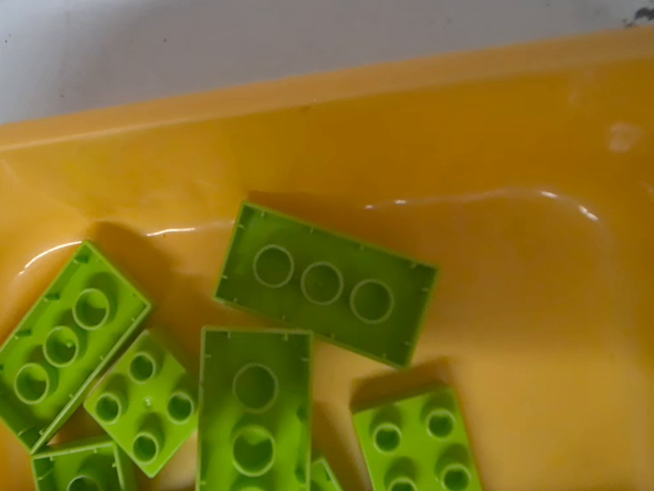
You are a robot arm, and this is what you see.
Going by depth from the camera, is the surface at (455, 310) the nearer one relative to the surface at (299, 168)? nope
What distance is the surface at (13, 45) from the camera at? Judging by eye, the surface at (13, 45) is 0.152 m from the camera.
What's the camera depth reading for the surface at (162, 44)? From the viewpoint of this photo, the surface at (162, 44) is 0.157 m away.
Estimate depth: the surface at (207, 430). The surface at (207, 430) sits 0.119 m from the camera.
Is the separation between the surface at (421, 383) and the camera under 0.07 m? nope
